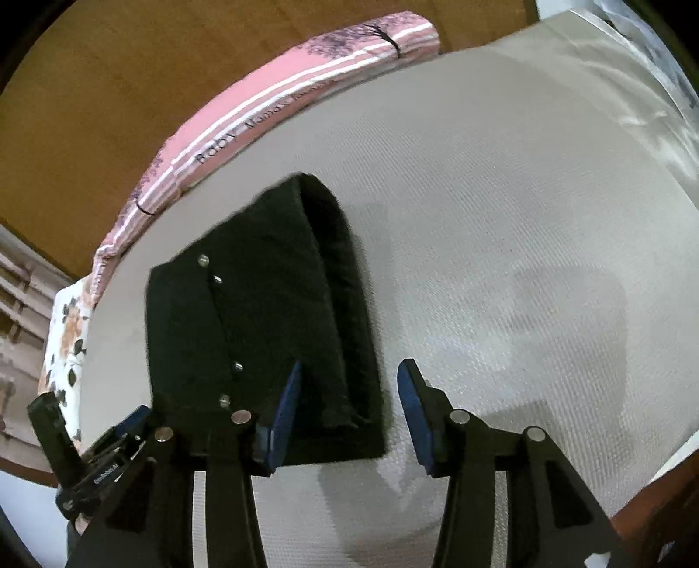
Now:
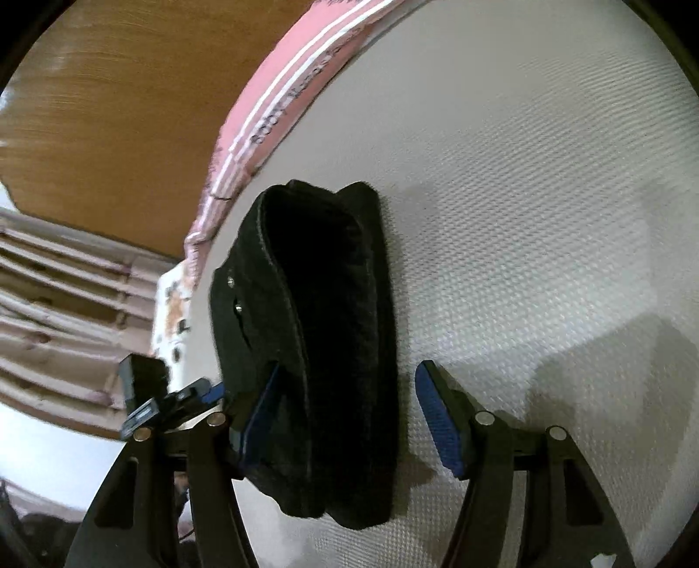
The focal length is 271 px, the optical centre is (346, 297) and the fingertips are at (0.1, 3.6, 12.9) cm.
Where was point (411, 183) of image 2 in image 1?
[362, 202]
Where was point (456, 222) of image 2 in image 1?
[404, 234]
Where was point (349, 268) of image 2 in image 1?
[338, 267]
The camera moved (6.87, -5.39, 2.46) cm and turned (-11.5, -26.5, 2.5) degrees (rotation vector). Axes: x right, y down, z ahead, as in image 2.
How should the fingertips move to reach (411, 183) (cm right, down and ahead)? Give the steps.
Same point in image 1: (362, 202)
Lens distortion: small
With the camera's turn undone = (362, 202) rotated by (11.5, 26.5, -2.5) degrees = (505, 109)
Parallax in x = 505 − 411 = 94 px
Pixels from centre = 505 − 346 = 159 px
Depth = (focal length × move right − pixels from centre × move ahead) / parallax = (271 × 6.87 − 159 × 2.46) / 94 = (1861.77 − 391.14) / 94 = 1470.63 / 94 = 15.6 cm
Right of the camera ≈ 4.1 cm
Down from the camera ≈ -7.2 cm
From the fingertips = (right, down, depth) − fingertips = (4.1, -7.2, 15.6) − (0.1, 3.6, 12.9) = (4.0, -10.8, 2.7) cm
Would closing now pinch that exact spot? no
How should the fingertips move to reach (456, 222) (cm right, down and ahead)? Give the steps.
Same point in image 1: (404, 234)
Lens distortion: small
With the camera's turn undone = (404, 234) rotated by (11.5, 26.5, -2.5) degrees = (570, 139)
Parallax in x = 570 − 456 = 114 px
Pixels from centre = 570 − 346 = 224 px
Depth = (focal length × move right − pixels from centre × move ahead) / parallax = (271 × 6.87 − 224 × 2.46) / 114 = (1861.77 − 551.04) / 114 = 1310.73 / 114 = 11.5 cm
Right of the camera ≈ 5.1 cm
Down from the camera ≈ -3.5 cm
From the fingertips = (right, down, depth) − fingertips = (5.1, -3.5, 11.5) − (0.1, 3.6, 12.9) = (5.0, -7.1, -1.4) cm
Would closing now pinch that exact spot? no
